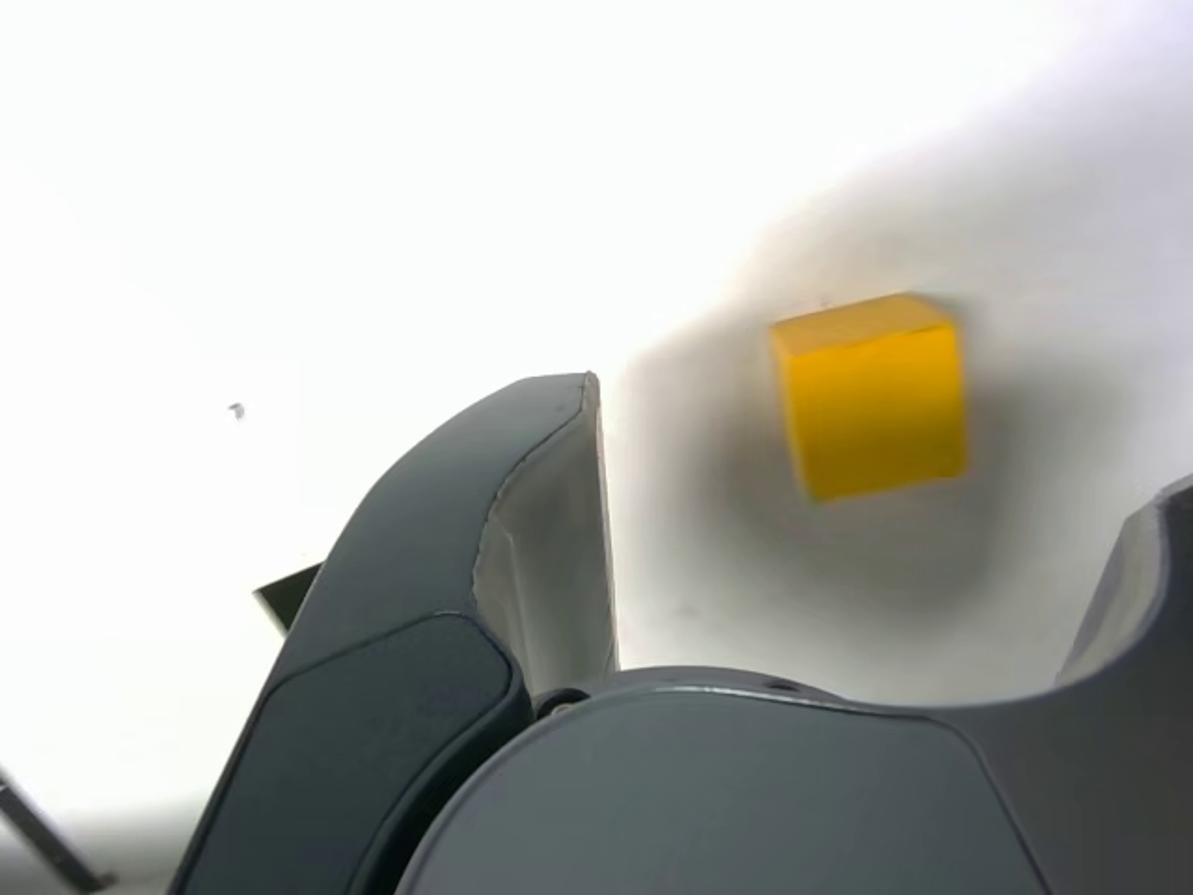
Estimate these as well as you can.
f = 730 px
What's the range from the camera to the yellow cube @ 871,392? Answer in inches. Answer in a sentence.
In this image, the depth of the yellow cube @ 871,392 is roughly 7.1 inches.
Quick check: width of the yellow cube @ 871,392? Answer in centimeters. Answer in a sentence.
From the image, the width of the yellow cube @ 871,392 is estimated at 4.4 centimeters.
